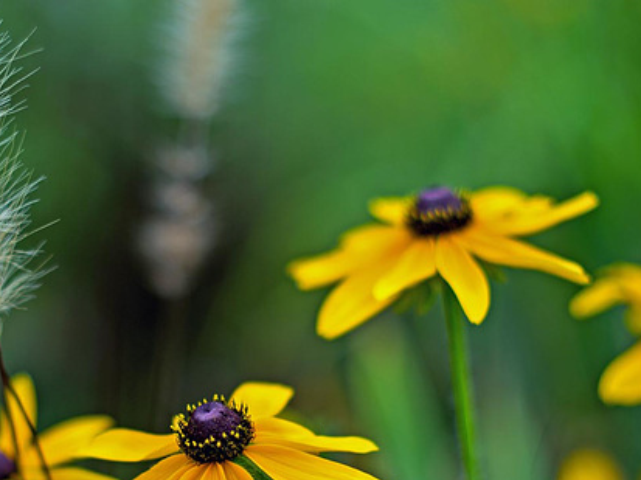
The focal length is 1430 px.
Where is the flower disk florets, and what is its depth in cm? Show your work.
Location: (213, 431)
Endpoints: (176, 434), (252, 424)
Apparent size = sqrt((252 - 176)**2 + (434 - 424)**2) = 77 px
Real size ~ 1.6 cm
Distance from the camera = focal length * real size / apparent size = 1430 * 1.6 / 77 = 29.7 cm
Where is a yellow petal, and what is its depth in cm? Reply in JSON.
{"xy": [326, 479], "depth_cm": 29.0}
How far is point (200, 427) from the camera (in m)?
0.297
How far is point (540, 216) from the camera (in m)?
0.344
